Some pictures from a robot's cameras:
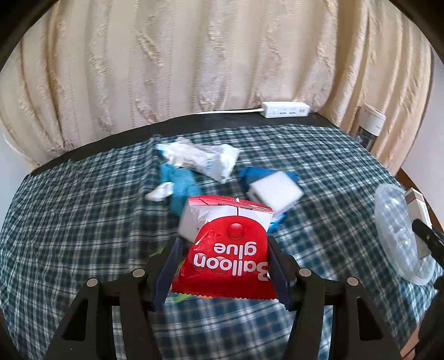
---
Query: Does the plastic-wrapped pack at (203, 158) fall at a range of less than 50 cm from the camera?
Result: Yes
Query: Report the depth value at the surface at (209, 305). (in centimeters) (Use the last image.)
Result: Around 14.8 cm.
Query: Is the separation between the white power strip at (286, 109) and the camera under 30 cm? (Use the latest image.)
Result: No
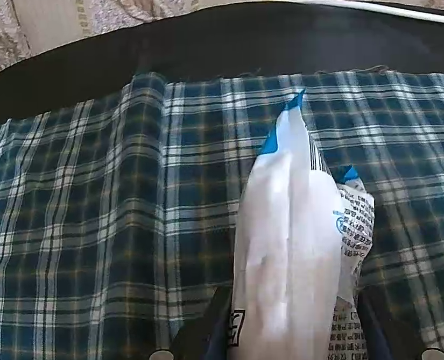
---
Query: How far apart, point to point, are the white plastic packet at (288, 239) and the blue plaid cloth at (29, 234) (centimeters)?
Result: approx 14.4 cm
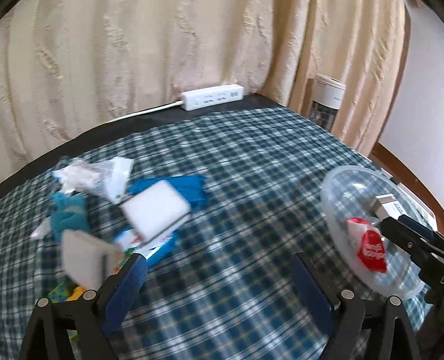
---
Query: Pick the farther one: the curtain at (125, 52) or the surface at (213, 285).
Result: The curtain at (125, 52).
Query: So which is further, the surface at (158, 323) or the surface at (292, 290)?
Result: The surface at (292, 290).
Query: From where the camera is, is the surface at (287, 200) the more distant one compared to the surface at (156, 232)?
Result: Yes
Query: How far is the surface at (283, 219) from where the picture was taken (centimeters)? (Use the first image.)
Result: The depth is 20.8 cm.
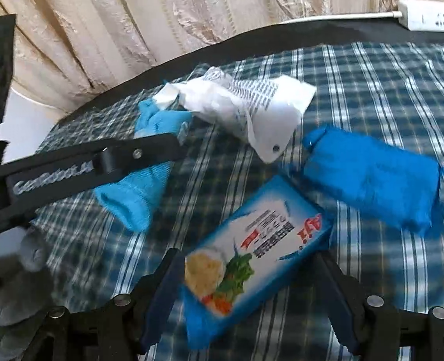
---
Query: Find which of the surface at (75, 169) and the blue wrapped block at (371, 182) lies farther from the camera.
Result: The blue wrapped block at (371, 182) is more distant.
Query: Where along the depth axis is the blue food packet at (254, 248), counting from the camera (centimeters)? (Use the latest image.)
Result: That's 11.4 cm.
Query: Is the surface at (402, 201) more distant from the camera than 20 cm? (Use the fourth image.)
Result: No
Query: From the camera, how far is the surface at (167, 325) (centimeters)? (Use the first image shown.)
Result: The camera is 12.9 cm from the surface at (167, 325).
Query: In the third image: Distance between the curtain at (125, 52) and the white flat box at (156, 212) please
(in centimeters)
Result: 37.3 cm or so.
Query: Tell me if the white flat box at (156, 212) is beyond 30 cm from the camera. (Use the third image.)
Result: No
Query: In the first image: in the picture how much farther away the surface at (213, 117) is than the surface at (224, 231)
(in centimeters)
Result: The surface at (213, 117) is 32.4 cm farther back.
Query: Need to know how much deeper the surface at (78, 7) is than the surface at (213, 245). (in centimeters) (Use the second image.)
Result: Roughly 9.6 cm farther from the camera.
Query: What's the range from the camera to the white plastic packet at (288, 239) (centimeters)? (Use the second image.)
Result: Somewhere near 9.8 cm.
